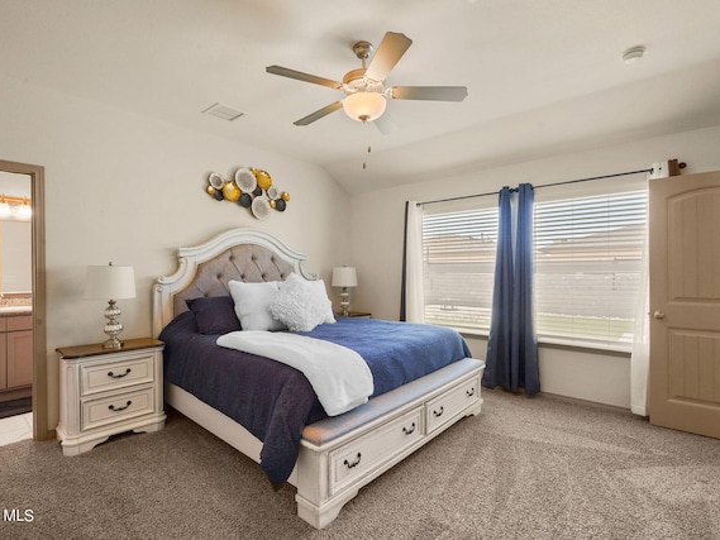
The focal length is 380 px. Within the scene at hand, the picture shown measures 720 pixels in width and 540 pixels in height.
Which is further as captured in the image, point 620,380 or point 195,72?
point 620,380

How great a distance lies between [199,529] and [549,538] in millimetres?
1635

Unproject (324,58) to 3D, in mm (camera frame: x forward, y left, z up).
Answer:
(2387, 229, 1348)

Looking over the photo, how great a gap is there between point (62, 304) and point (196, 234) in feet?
3.96

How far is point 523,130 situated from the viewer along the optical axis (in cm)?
345

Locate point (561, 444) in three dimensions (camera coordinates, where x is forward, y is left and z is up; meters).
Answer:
(2.68, -1.41, -1.23)

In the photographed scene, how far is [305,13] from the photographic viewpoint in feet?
6.48

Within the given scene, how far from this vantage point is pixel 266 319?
10.3 ft

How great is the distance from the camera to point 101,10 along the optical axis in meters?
1.91

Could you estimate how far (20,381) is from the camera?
3.69 m

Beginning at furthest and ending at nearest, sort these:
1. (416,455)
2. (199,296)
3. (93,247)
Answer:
(199,296)
(93,247)
(416,455)

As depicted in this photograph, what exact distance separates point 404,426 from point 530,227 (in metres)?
2.45

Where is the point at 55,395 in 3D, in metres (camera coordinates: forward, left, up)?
(2.73, 2.27, -0.93)

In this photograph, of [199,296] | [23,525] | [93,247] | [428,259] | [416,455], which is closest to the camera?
[23,525]

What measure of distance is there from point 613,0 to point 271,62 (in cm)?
192

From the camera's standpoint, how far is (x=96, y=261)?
2934 millimetres

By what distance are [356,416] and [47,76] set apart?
3067 mm

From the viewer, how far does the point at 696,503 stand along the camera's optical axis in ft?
6.60

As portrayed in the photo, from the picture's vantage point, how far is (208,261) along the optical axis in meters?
3.57

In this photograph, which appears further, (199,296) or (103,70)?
(199,296)

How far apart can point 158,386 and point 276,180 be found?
8.11 ft

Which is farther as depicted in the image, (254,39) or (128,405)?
(128,405)

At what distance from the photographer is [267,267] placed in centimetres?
404
